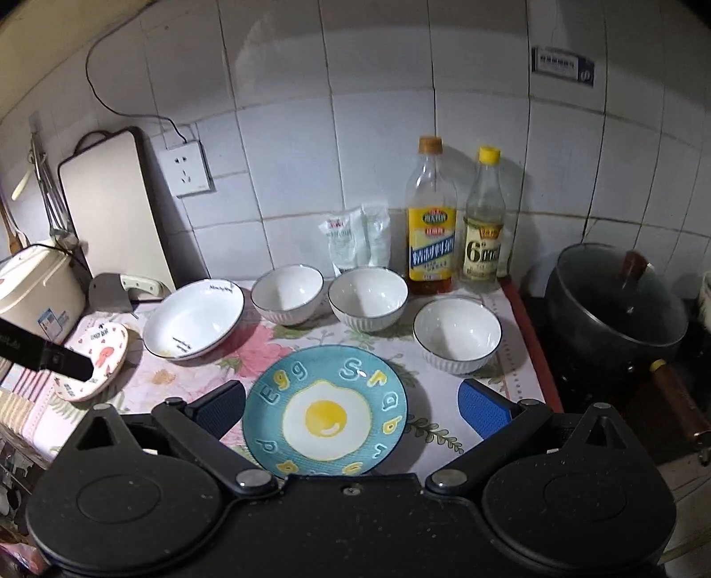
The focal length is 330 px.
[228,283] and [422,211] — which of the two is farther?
[228,283]

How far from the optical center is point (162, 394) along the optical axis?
1.466 feet

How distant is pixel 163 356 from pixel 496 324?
0.498 meters

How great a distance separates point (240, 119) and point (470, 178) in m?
0.381

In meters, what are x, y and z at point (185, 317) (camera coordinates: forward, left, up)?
(0.576, 0.314, -0.017)

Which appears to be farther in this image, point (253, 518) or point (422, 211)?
point (422, 211)

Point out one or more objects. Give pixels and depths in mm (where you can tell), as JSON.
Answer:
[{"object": "pink plate", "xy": [95, 360]}, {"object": "blue egg plate", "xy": [326, 408], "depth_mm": 405}, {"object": "white plate", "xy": [193, 318], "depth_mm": 572}, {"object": "black lidded pot", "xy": [615, 303], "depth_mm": 384}, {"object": "bowls", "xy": [286, 293], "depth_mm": 567}, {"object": "cutting board", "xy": [116, 208], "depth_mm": 517}]

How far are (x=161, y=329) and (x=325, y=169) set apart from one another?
1.342 ft

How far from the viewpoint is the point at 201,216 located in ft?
1.859

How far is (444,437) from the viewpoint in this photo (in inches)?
14.29

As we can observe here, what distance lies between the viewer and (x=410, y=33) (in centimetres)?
34.0

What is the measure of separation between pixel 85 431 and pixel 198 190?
22.23 inches

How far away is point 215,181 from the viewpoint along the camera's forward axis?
1.700 ft

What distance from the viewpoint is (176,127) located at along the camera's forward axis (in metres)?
0.448

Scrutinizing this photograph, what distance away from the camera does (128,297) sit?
1.991 feet

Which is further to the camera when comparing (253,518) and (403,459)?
(403,459)

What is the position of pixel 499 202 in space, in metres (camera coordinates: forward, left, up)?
(0.452, -0.227, 0.163)

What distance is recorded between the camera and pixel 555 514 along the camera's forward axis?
41mm
